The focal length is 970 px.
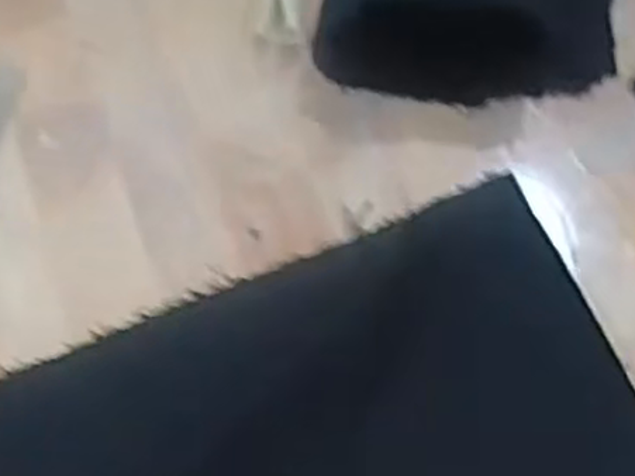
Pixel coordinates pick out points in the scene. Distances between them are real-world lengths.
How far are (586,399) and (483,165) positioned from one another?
0.150 metres

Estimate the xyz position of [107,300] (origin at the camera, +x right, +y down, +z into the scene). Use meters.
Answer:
(-0.115, 0.034, 0.531)

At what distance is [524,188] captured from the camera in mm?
563

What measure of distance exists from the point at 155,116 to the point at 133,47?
2.24 inches

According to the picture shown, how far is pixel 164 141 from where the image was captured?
58.3 centimetres

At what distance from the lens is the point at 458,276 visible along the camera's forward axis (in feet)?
1.700

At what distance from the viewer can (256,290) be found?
1.731 ft

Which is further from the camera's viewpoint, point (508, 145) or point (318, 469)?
point (508, 145)

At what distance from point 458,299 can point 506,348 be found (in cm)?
3.5

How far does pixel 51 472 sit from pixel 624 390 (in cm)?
28.2

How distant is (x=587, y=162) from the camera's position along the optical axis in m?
0.571

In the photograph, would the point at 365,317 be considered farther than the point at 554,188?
No

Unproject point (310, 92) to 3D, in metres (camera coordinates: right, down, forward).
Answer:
(-0.004, -0.089, 0.593)

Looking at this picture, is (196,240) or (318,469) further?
(196,240)

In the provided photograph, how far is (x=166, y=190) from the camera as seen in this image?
56.7 cm

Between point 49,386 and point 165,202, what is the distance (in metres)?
0.126

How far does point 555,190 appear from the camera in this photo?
561mm

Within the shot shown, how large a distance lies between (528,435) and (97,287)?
24.0 centimetres

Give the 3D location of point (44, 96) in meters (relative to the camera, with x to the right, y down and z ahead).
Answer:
(-0.170, -0.088, 0.596)

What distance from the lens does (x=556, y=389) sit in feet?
1.624

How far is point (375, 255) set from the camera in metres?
0.528
